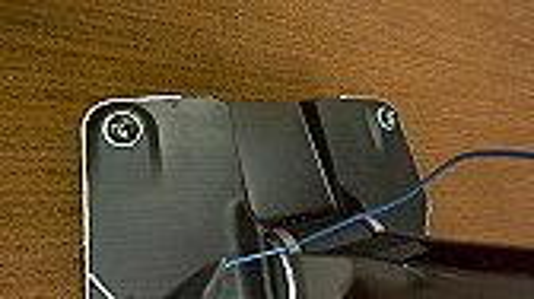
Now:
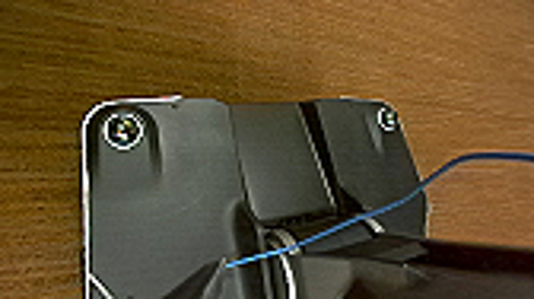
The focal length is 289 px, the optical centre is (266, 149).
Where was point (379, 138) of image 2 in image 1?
[379, 137]
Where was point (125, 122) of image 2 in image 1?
[125, 121]
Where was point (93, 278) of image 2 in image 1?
[93, 278]
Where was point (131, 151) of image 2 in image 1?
[131, 149]
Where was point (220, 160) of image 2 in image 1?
[220, 159]
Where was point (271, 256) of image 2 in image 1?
[271, 255]
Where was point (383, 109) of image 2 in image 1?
[382, 109]
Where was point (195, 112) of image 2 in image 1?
[195, 112]
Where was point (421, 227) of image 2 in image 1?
[421, 226]
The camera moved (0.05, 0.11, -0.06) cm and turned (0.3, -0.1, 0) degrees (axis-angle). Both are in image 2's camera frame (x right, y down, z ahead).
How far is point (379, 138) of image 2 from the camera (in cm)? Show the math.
In image 1: (379, 137)
Lens distortion: small
Corrected for the turn = (379, 137) rotated by (-0.3, 0.1, 0) degrees = (380, 139)
Shift in x = 380 - 379 = 1 px, too small to triangulate
Depth ≈ 64.1 cm
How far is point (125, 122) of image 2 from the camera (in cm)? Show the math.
In image 1: (125, 121)
Lens distortion: small
Corrected for the turn = (125, 121) rotated by (-0.3, 0.1, 0) degrees = (126, 123)
Shift in x = 126 - 125 = 1 px, too small to triangulate
Depth ≈ 43.2 cm
